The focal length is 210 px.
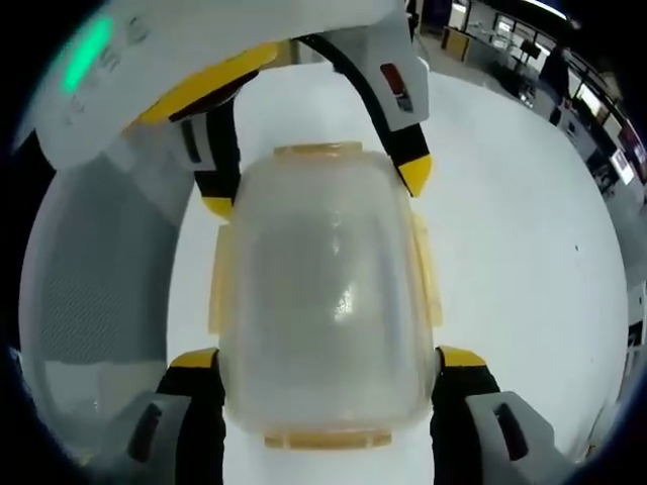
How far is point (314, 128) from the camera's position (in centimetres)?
24.7

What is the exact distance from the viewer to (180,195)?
22.6 centimetres

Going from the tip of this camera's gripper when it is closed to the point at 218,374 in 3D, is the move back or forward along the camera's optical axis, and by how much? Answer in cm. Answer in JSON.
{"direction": "back", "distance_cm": 5.1}

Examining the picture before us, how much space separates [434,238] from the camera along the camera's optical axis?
184 mm

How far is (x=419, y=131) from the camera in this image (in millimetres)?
83

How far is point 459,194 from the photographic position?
20.3 cm

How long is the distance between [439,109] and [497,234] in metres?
0.241

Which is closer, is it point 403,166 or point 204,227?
point 403,166

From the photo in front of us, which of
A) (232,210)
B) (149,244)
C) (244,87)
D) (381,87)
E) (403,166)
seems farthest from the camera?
(244,87)

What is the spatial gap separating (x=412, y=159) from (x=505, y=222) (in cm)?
19.3

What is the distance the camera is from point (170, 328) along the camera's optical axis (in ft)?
0.526

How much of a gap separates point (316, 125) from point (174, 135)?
0.720ft

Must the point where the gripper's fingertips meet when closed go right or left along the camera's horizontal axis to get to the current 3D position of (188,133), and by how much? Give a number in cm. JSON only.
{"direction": "left", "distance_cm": 7.3}

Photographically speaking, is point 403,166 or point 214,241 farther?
point 214,241

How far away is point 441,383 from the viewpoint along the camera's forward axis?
0.070m

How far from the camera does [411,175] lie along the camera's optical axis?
0.346ft

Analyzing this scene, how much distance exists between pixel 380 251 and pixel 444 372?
76 millimetres

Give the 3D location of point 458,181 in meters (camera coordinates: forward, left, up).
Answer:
(0.210, -0.156, 0.080)

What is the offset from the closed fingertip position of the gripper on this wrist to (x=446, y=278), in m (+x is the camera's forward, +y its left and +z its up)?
(0.042, -0.095, 0.029)

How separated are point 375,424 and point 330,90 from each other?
41.7 centimetres

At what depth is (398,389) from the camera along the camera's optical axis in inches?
3.55

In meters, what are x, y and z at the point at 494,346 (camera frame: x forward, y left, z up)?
(0.141, -0.159, -0.093)

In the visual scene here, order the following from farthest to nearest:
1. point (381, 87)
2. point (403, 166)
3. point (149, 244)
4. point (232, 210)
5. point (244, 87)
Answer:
point (244, 87)
point (149, 244)
point (232, 210)
point (403, 166)
point (381, 87)

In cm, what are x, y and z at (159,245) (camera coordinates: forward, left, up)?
(19.6, 19.8, 0.4)

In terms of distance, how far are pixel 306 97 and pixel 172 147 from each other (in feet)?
0.954

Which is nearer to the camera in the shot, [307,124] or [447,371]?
[447,371]

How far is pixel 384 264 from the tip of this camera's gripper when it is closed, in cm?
5.2
